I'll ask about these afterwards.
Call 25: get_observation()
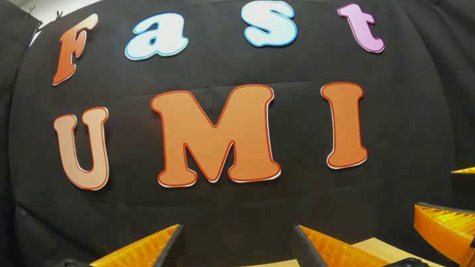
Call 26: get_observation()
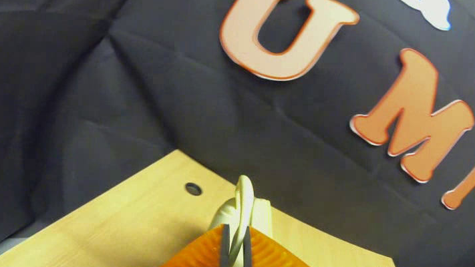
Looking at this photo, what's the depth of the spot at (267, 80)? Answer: Roughly 52 centimetres.
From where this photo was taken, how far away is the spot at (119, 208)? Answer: I'd say 38 centimetres.
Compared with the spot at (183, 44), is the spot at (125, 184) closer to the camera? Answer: Yes
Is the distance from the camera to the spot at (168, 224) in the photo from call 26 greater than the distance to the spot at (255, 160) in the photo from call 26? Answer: No
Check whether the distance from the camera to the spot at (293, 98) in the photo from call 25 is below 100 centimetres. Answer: Yes
